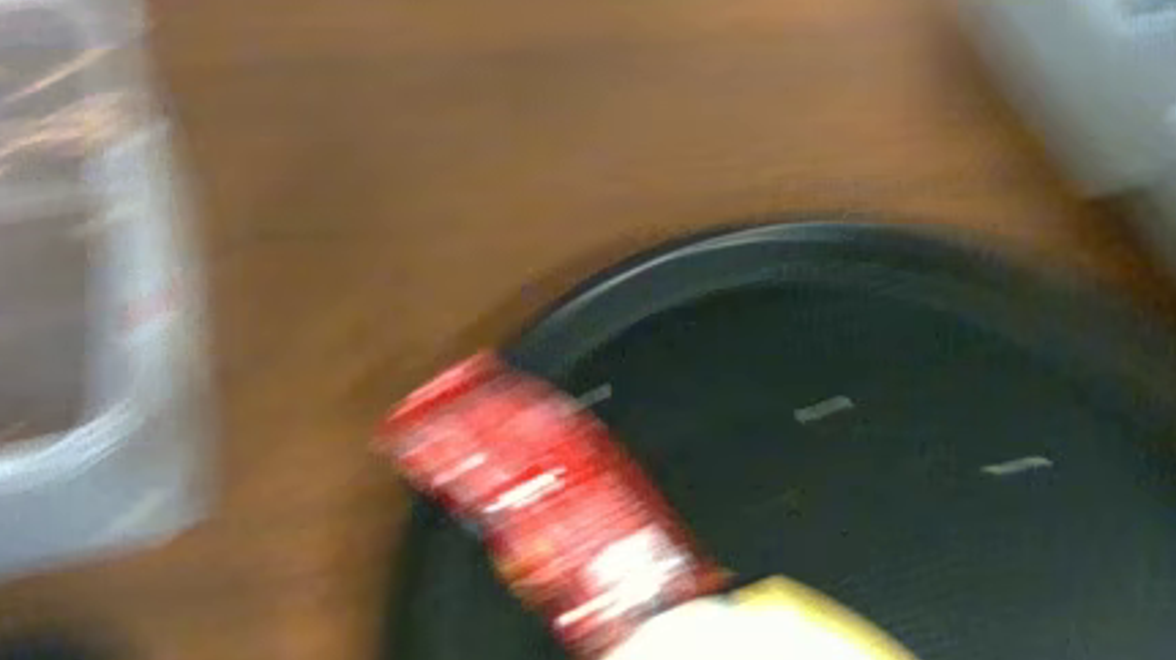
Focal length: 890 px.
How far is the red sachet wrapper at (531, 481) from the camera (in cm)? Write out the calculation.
Physical size ≈ 11.3 cm
Endpoints: (435, 378), (653, 612)
Size in pixels = √((653 - 435)² + (612 - 378)²) = 320 px
Distance from the camera = focal length · physical size / size in pixels = 890 · 11.3 / 320 = 31.4 cm
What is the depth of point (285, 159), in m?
0.403
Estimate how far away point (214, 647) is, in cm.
30.2
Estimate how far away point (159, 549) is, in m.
0.316
